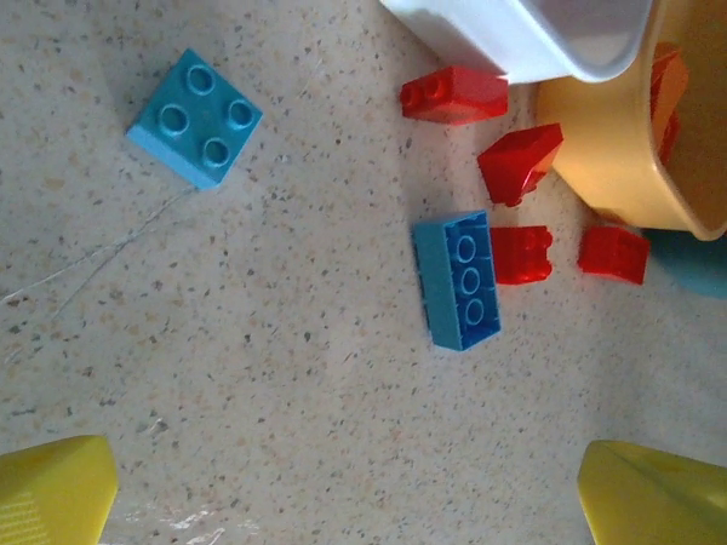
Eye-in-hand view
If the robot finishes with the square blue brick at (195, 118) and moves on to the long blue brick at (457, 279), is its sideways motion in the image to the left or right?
right
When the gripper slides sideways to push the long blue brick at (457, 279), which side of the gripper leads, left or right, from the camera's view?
right
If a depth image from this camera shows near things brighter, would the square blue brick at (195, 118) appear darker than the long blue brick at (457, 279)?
no
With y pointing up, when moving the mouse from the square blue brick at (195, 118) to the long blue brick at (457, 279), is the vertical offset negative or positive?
negative
